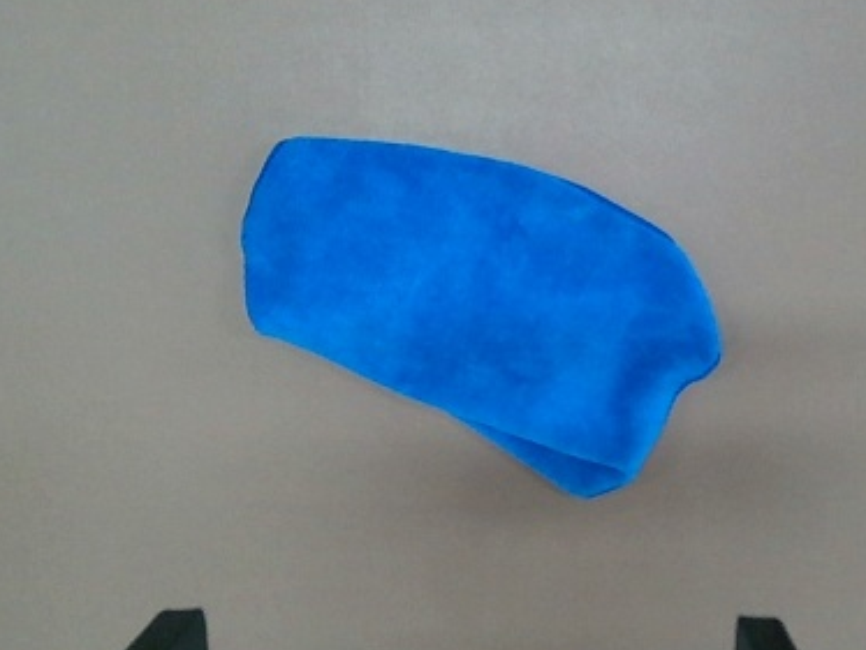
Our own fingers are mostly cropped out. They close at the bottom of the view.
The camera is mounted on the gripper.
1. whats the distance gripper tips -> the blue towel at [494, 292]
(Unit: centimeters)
39.1
